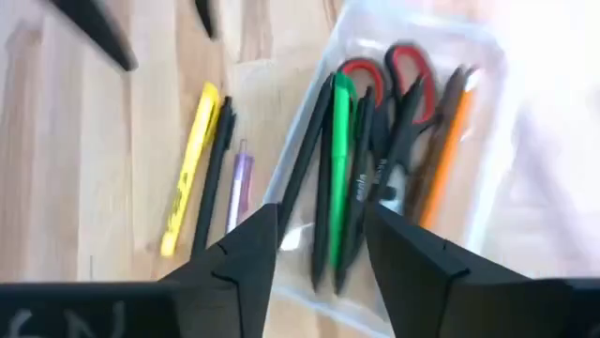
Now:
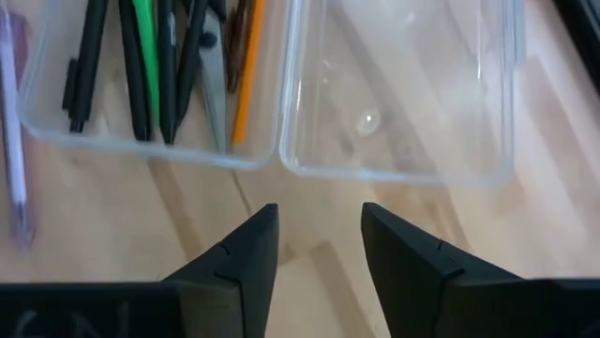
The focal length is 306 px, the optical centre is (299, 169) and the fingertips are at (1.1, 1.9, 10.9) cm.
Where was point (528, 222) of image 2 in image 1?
out of view
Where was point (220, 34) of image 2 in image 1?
[404, 191]
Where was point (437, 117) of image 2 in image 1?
out of view
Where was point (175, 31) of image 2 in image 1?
[363, 188]
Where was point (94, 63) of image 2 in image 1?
[289, 210]
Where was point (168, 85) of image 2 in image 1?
[348, 231]
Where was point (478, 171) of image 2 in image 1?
out of view
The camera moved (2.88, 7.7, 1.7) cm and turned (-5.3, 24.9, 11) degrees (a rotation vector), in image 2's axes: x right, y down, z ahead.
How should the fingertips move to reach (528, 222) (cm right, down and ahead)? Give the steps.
In image 1: out of view, so can't triangulate
Depth ≈ 25.6 cm
Right of the camera ≈ 19.4 cm
Down from the camera ≈ 4.4 cm
Offset = (right, down, depth) - fingertips = (19.4, 4.4, 25.6) - (1.1, 1.9, 10.9) = (18.3, 2.5, 14.7) cm
If I closed now, would that point be between the fingertips? no
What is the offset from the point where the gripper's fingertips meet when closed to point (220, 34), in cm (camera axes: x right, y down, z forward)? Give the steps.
In image 1: (404, 191)
Lens distortion: small
Corrected for the turn = (404, 191) rotated by (5.3, -24.9, -11) degrees = (267, 155)
Shift in y = 155 - 34 = 121 px
Pixels from centre = 155 - 169 = -14 px
Depth = (focal length × move down - pixels from centre × move ahead) / shift = (306 × 7.7 - (-14) × 1.7) / 121 = (2356.2 - (-23.8)) / 121 = 2380 / 121 = 19.7 cm
Right of the camera = (x - centre x) × depth / focal length = (220 - 299) × 19.7 / 306 = -5.1 cm
Down from the camera = (y - centre y) × depth / focal length = (34 - 169) × 19.7 / 306 = -8.7 cm
Offset = (right, down, depth) - fingertips = (-5.1, -8.7, 19.7) - (1.1, 1.9, 10.9) = (-6.2, -10.6, 8.8) cm
If I closed now, would that point be between the fingertips? no
